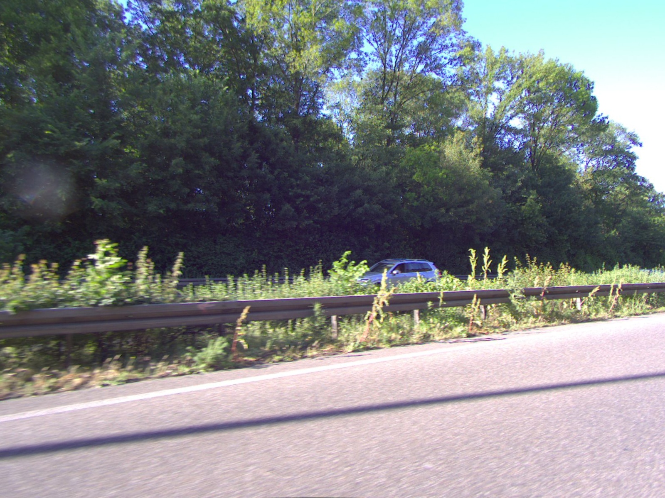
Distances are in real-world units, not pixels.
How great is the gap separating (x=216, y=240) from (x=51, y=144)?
8916 millimetres

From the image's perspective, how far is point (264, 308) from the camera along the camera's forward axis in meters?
6.09

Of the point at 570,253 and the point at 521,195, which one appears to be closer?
the point at 521,195

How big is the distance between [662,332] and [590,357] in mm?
3427

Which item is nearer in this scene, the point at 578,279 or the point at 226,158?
the point at 578,279

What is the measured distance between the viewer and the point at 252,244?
24.2 meters

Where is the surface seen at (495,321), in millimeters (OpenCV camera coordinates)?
(3349, 1435, 8586)

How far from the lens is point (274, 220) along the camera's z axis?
25.5 metres

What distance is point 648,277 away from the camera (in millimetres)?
15115

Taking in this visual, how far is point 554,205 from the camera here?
46660 mm

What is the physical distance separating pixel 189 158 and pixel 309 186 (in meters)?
7.33

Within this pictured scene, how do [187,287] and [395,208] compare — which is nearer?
[187,287]

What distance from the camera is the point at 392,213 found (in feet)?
91.1

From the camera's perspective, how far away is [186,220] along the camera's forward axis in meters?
22.2

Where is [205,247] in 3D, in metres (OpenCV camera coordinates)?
(-7.14, -0.05, 22.70)

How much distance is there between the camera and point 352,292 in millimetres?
8322

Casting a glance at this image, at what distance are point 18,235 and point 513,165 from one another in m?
44.9

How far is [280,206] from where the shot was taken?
80.6ft

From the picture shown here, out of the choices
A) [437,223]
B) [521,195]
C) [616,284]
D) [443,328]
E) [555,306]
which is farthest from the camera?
[521,195]

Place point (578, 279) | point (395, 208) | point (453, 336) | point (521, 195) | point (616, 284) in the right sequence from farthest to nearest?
point (521, 195)
point (395, 208)
point (578, 279)
point (616, 284)
point (453, 336)

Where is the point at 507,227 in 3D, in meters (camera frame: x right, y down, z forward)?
(16.84, -1.98, 40.28)

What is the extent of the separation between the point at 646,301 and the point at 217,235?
63.6ft

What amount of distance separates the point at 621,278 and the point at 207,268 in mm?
18674
